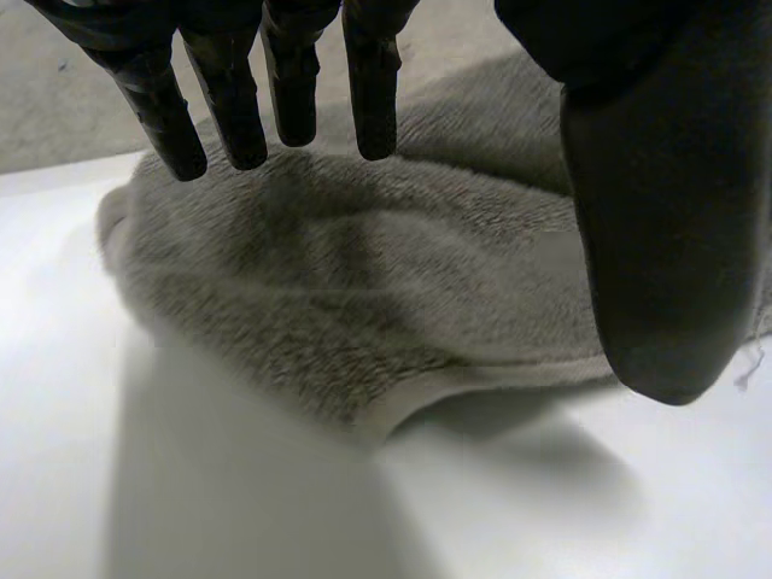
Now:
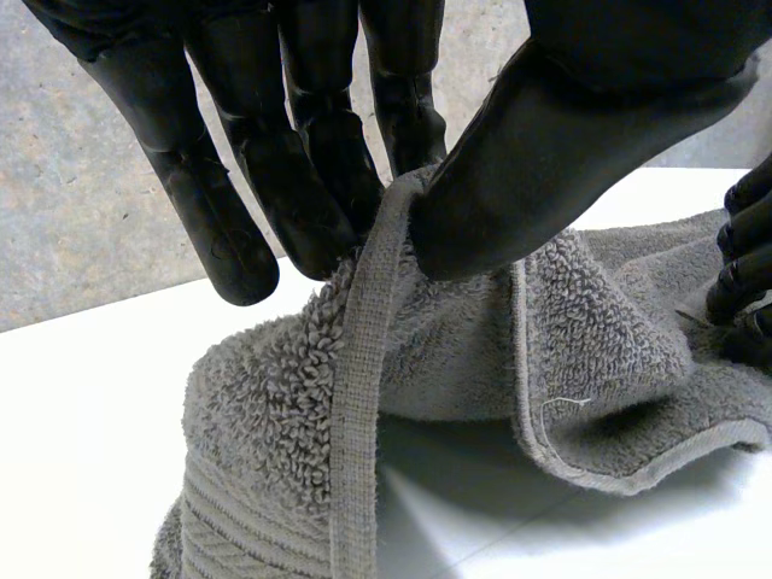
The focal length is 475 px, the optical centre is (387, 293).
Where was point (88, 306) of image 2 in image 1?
[26, 167]
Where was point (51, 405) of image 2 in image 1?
out of view
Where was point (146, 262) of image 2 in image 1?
[91, 124]
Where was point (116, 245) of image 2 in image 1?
[54, 100]
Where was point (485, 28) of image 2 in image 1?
out of view
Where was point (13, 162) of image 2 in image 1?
out of view
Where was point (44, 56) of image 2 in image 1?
out of view
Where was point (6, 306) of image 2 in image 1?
out of view
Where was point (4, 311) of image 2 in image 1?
out of view
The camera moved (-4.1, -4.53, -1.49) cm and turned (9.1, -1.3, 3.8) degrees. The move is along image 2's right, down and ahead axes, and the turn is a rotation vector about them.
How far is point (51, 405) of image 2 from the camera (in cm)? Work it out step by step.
In image 1: out of view, so can't triangulate
Depth by eye: about 36.9 cm
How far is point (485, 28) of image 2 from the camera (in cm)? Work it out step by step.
In image 1: out of view, so can't triangulate
Depth by eye: about 71.1 cm
